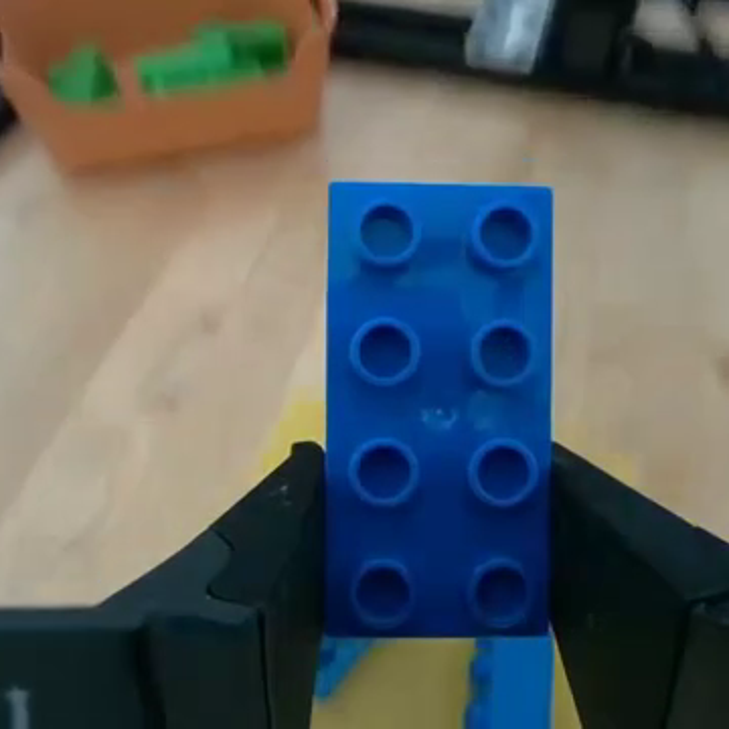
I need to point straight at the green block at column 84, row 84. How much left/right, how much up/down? In the plane normal to the approach direction, the tool must move to align with the green block at column 84, row 84 by 0.191 m left and 0.085 m up.
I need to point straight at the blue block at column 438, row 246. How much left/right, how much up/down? In the plane normal to the approach direction, the tool must move to align with the blue block at column 438, row 246 by 0.001 m right and 0.040 m up.
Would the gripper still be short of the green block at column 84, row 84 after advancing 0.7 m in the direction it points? No
